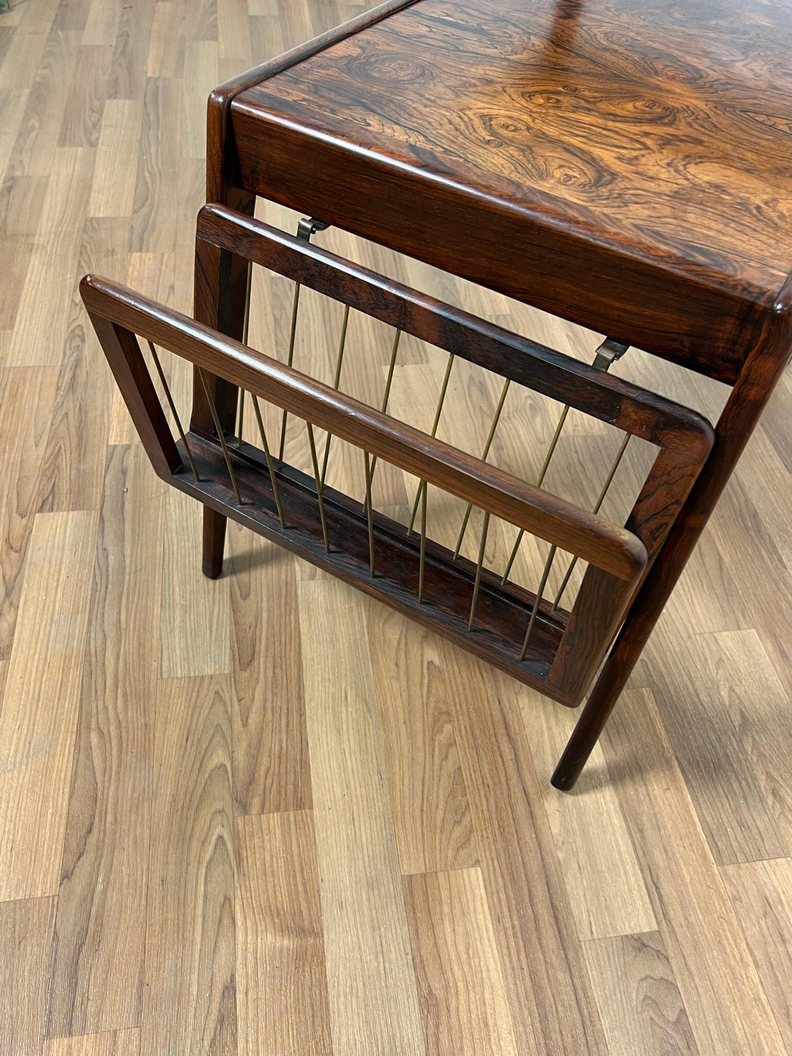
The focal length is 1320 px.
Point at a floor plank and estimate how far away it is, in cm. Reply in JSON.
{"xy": [111, 770], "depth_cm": 110.6}
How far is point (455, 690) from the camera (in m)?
1.174
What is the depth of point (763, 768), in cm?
113.9
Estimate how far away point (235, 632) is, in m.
1.208
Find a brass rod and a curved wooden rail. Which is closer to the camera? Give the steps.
Brass rod: pixel (336, 382), depth ≈ 113.9 cm
Curved wooden rail: pixel (372, 431), depth ≈ 81.6 cm
Comparison: 81.6 < 113.9
Closer: curved wooden rail
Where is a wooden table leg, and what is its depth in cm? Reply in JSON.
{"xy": [225, 396], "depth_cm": 103.4}
